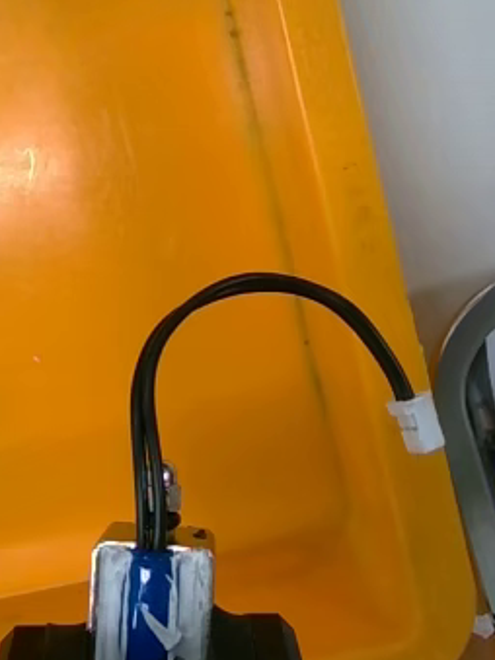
The camera depth at point (433, 544) is twenty-one centimetres.
Point (182, 135) is at a depth of twenty-five centimetres.
From the lens, point (254, 458) is about twenty-seven centimetres away.
